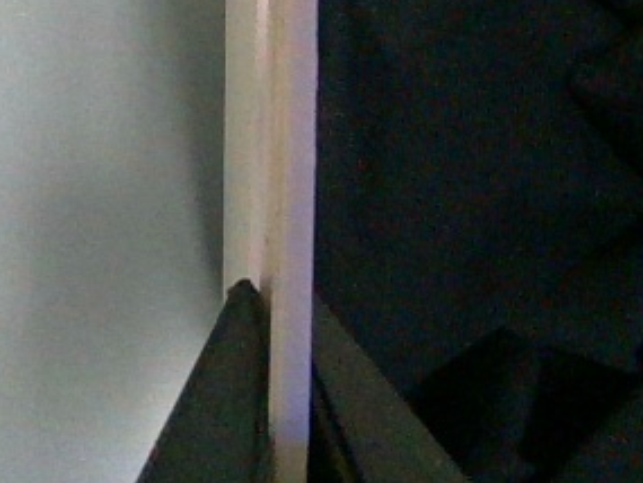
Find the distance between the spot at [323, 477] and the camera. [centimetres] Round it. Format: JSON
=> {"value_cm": 8}
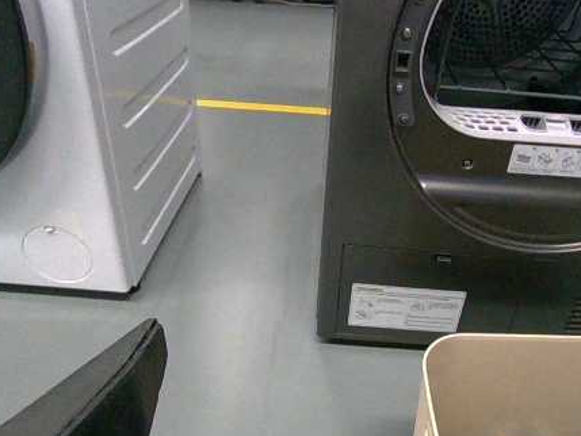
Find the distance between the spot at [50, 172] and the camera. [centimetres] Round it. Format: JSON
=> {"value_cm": 83}
